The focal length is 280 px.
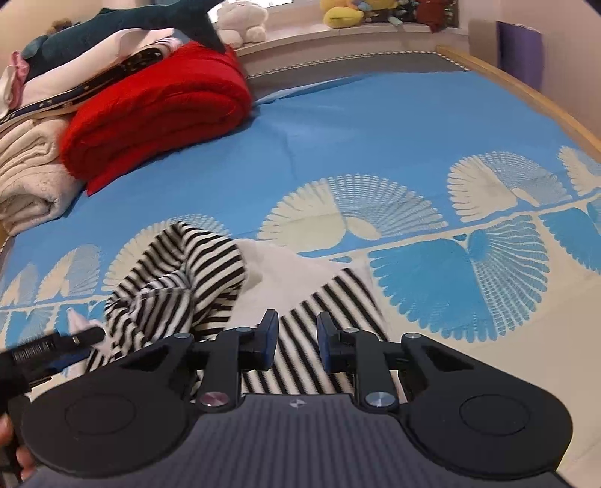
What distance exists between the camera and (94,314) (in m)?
0.394

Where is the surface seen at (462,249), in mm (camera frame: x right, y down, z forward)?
(217, -3, 326)

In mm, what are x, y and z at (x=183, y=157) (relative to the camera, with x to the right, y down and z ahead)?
(-296, -247, 666)

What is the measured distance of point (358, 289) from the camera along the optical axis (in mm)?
311

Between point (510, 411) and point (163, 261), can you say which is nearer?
point (510, 411)

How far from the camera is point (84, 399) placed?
4.6 cm

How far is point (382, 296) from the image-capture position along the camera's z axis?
12.50 inches

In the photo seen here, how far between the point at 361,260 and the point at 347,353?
10.88 inches

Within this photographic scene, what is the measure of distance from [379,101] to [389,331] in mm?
597

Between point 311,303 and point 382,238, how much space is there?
13.4cm

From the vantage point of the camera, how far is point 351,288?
0.314 metres

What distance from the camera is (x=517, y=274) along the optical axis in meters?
0.282

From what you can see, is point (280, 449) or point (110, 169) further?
point (110, 169)

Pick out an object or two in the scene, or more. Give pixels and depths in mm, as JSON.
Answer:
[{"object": "folded red blanket", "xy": [157, 109], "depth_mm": 566}]

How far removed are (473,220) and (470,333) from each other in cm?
17.4

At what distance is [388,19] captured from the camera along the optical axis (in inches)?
34.11

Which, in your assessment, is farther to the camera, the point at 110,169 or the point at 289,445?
the point at 110,169

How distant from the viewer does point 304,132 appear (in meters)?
0.592
